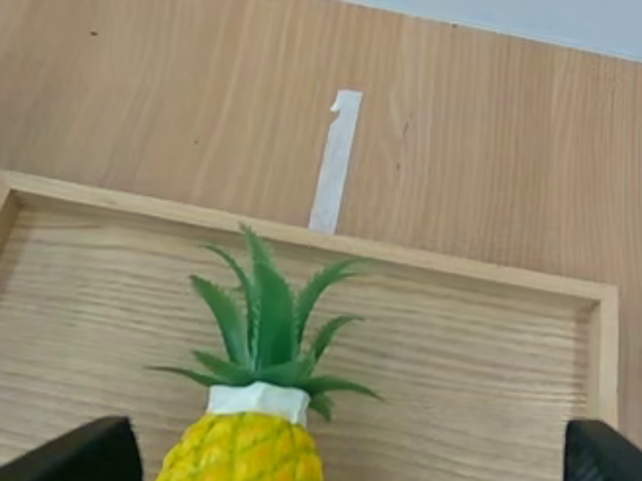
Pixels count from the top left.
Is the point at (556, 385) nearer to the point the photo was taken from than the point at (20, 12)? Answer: yes
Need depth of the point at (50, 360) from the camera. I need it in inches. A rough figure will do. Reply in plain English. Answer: Depth: 12 inches.
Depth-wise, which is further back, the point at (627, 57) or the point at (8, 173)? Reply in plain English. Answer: The point at (627, 57) is deeper.
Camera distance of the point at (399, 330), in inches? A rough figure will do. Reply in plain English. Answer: It's 13 inches away.
